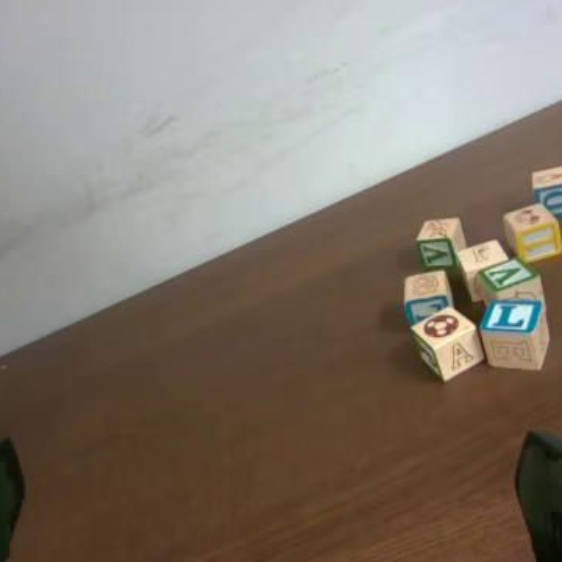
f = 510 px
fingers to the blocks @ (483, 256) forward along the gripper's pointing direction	26.4 centimeters
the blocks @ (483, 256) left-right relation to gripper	right
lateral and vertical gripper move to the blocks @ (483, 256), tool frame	right: 15.0 centimeters and down: 7.1 centimeters
